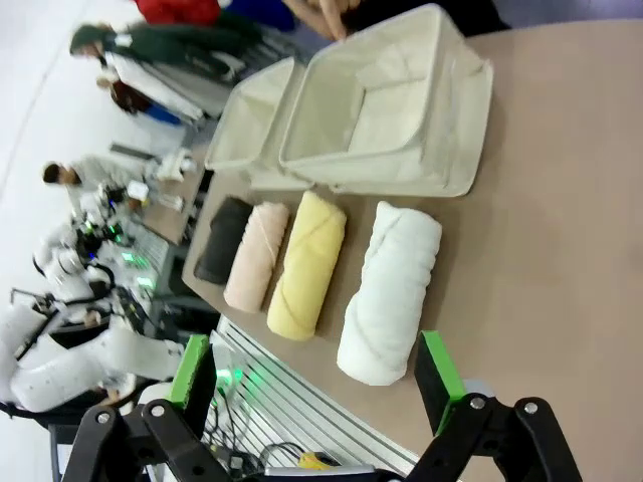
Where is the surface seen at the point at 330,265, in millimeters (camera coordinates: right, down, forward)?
(12, 25, 548)

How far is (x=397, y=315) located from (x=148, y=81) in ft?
5.874

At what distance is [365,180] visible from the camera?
0.491m

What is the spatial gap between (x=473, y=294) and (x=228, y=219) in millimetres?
567

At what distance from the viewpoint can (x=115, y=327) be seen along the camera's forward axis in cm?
77.5

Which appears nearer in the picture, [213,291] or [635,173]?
[635,173]

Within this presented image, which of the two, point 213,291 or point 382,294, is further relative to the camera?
point 213,291

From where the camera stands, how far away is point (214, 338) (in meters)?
1.097

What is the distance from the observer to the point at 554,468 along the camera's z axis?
0.063m

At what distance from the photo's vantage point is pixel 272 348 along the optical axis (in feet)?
2.091

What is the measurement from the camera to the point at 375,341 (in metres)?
0.393

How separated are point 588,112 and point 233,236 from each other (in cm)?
70.0

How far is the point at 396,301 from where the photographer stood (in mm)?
397

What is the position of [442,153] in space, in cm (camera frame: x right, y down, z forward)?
(13.9, -11.0, 39.7)

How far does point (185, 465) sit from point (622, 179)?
415 millimetres

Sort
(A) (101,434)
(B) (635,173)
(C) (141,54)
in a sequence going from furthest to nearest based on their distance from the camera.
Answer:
(C) (141,54)
(B) (635,173)
(A) (101,434)

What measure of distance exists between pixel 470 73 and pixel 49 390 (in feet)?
3.320

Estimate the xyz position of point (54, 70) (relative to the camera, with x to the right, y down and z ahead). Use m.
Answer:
(-3.562, -2.372, 3.529)

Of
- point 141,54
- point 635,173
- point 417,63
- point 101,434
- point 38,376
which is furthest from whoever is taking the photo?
point 141,54

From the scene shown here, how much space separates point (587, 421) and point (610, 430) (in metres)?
0.028

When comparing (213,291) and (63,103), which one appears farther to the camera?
(63,103)

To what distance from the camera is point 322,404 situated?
706mm

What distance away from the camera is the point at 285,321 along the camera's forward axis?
0.525 meters
